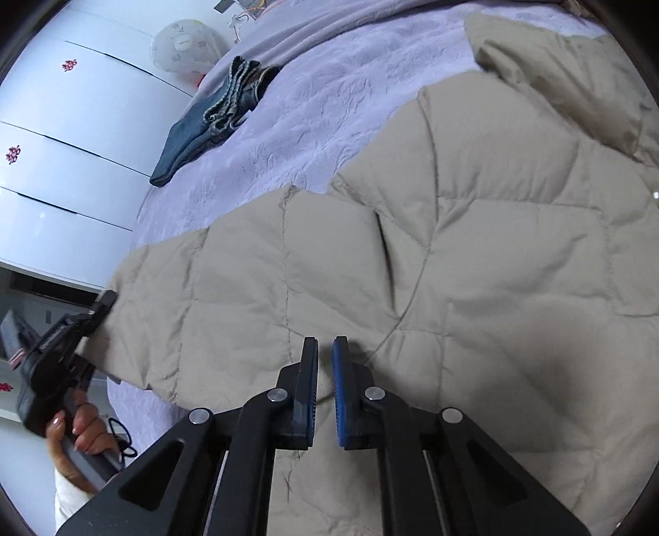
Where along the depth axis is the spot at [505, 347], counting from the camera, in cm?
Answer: approx. 9.2 centimeters
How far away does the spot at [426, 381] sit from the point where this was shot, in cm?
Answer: approx. 11.3 centimeters
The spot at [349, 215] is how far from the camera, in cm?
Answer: approx. 15.8 centimeters
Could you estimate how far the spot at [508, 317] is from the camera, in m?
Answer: approx. 0.094 meters
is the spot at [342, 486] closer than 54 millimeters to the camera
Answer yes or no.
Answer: no
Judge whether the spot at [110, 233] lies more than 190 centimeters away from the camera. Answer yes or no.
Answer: no
